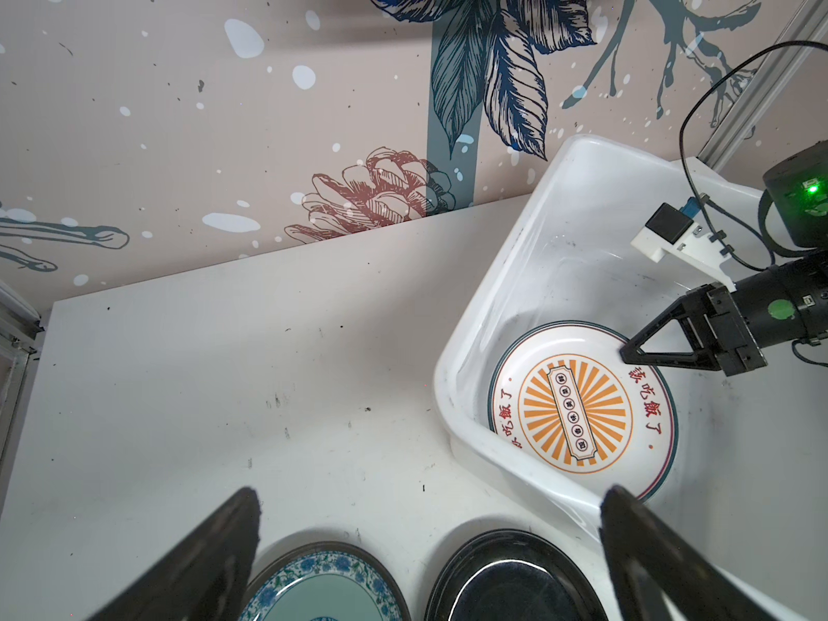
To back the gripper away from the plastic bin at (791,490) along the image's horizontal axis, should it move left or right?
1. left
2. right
1.
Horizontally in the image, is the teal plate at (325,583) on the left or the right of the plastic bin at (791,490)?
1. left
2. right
1.
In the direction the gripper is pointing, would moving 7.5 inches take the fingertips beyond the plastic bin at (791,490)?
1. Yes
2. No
1.
